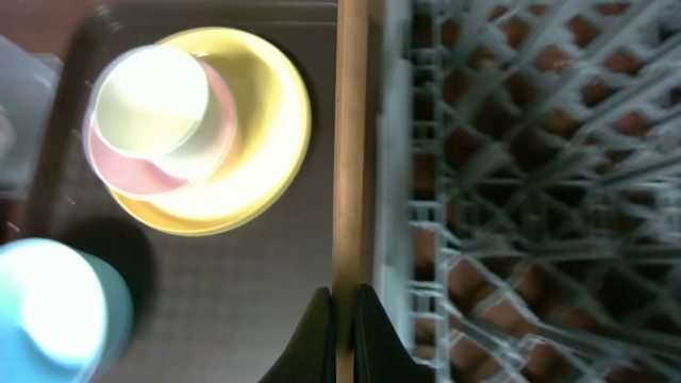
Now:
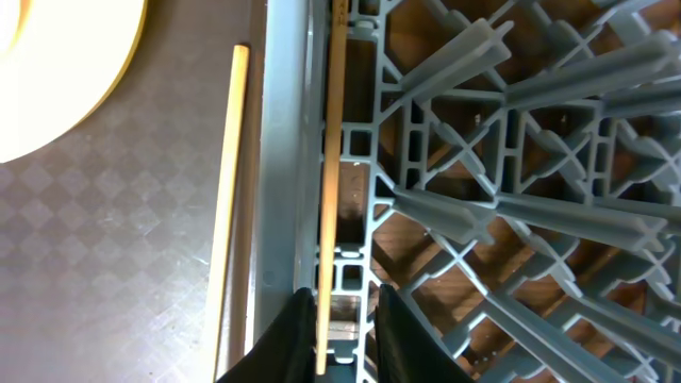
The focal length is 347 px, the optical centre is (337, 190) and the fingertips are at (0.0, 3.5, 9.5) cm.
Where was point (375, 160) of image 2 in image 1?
[442, 223]
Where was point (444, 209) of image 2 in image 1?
[493, 257]
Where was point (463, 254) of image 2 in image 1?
[514, 287]
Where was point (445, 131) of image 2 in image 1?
[488, 205]
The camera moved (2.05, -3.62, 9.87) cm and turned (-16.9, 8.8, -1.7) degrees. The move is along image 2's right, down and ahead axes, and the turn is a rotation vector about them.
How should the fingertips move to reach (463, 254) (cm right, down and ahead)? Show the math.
Same point in image 1: (514, 287)
Lens distortion: small
With the camera's turn undone = (514, 287) rotated by (16.9, -8.8, 1.7) degrees = (445, 183)
Disparity in y = 183 - 254 = -71 px
Pixels from centre = 183 - 190 = -7 px
Depth = (focal length * move down - pixels from centre * move ahead) / disparity = (347 * (-3.62) - (-7) * 9.87) / (-71) = (-1256.14 - (-69.09)) / (-71) = -1187.05 / (-71) = 16.7 cm
Right of the camera = (x - centre x) * depth / focal length = (463 - 337) * 16.7 / 347 = 6.1 cm
Down from the camera = (y - centre y) * depth / focal length = (254 - 190) * 16.7 / 347 = 3.1 cm
Offset = (right, down, depth) - fingertips = (6.1, 3.1, 16.7) - (0.0, 3.5, 9.5) = (6.1, -0.4, 7.2) cm
Between the fingers? no
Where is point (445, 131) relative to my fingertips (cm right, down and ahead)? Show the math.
Same point in image 1: (488, 205)
Lens distortion: small
With the camera's turn undone = (488, 205) rotated by (16.9, -8.8, 1.7) degrees = (432, 106)
Disparity in y = 106 - 131 = -25 px
Pixels from centre = 106 - 190 = -84 px
Depth = (focal length * move down - pixels from centre * move ahead) / disparity = (347 * (-3.62) - (-84) * 9.87) / (-25) = (-1256.14 - (-829.08)) / (-25) = -427.06 / (-25) = 17.1 cm
Right of the camera = (x - centre x) * depth / focal length = (445 - 337) * 17.1 / 347 = 5.3 cm
Down from the camera = (y - centre y) * depth / focal length = (131 - 190) * 17.1 / 347 = -2.9 cm
Offset = (right, down, depth) - fingertips = (5.3, -2.9, 17.1) - (0.0, 3.5, 9.5) = (5.3, -6.4, 7.6) cm
Between the fingers? no
